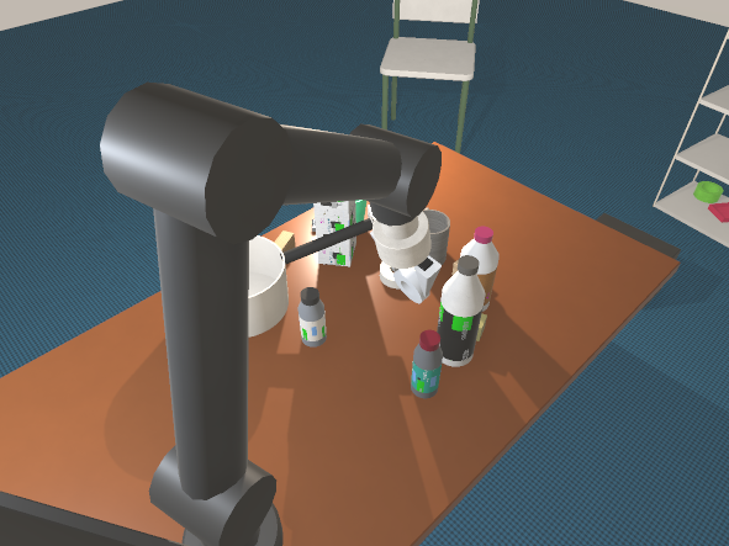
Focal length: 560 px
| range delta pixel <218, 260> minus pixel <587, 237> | -0.74m |
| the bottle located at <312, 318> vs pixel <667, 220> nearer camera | the bottle located at <312, 318> |
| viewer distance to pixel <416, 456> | 0.81m |
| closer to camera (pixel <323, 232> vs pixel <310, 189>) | pixel <310, 189> |
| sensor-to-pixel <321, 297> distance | 1.04m |
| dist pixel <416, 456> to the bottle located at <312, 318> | 0.27m |
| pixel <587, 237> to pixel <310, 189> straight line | 0.84m |
